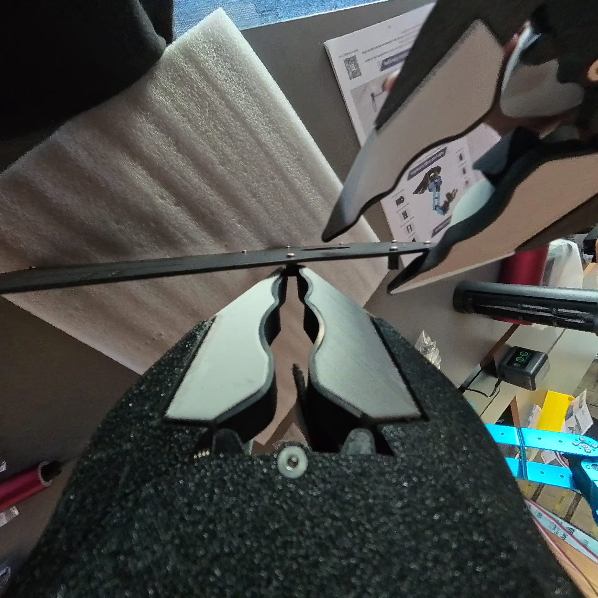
(1) distance camera the point at (x=198, y=177)
[mm] Number only.
Solution: 223
(2) is the point at (x=62, y=352) behind the point at (x=400, y=138) depth-wise
Yes or no?
Solution: Yes.
(3) How much more distant than the point at (x=387, y=108) is the point at (x=80, y=422) in mm? Number only.
Solution: 106
(4) Between the point at (x=457, y=173) and the point at (x=4, y=335), which is further from where the shot was taken?
Solution: point at (x=457, y=173)
